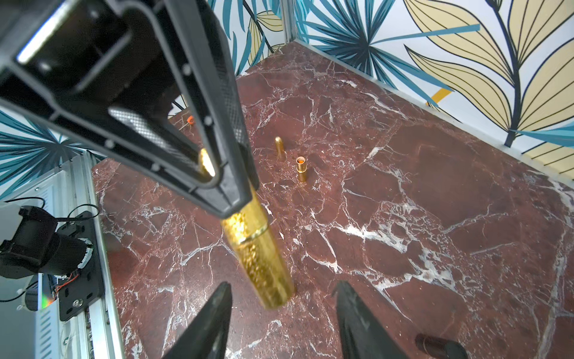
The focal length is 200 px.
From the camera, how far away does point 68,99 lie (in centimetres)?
6.4

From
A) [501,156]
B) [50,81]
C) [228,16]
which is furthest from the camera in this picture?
[228,16]

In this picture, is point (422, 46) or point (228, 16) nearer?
point (422, 46)

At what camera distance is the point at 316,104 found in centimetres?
51.6

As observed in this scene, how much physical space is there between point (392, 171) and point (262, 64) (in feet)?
1.63

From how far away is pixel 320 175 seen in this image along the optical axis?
41.4 cm

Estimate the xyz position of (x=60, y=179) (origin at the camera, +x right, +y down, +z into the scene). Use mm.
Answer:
(-588, 5, 534)

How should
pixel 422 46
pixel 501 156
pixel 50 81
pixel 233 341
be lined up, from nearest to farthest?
1. pixel 50 81
2. pixel 233 341
3. pixel 501 156
4. pixel 422 46

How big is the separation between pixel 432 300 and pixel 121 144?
38.5 cm

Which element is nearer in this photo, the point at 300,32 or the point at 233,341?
the point at 233,341

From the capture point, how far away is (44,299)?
0.38 m

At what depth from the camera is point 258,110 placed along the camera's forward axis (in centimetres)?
54.1

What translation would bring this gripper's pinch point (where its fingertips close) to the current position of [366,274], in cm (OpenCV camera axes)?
(13.1, 9.1, 21.8)

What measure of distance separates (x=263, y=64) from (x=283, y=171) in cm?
39.6

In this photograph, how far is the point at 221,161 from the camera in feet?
0.24

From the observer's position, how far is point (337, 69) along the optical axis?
22.49 inches

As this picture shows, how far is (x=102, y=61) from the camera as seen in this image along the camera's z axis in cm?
6.4

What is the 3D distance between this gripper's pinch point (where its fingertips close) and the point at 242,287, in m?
0.28

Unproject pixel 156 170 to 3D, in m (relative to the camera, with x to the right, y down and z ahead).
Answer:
(-0.046, -0.002, 0.074)

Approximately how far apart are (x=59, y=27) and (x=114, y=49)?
12 mm

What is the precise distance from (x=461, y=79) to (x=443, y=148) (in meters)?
0.13

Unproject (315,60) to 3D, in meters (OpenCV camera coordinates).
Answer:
(0.103, -0.328, 0.611)

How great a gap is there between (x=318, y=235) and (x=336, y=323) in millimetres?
120

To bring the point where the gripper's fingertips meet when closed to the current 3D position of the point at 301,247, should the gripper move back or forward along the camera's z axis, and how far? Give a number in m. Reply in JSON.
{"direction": "forward", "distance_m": 0.255}

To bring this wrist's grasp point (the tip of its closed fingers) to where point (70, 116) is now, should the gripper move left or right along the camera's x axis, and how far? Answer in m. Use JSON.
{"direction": "left", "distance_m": 0.066}

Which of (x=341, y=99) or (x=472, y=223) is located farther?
(x=341, y=99)

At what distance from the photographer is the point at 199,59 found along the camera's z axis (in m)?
0.06
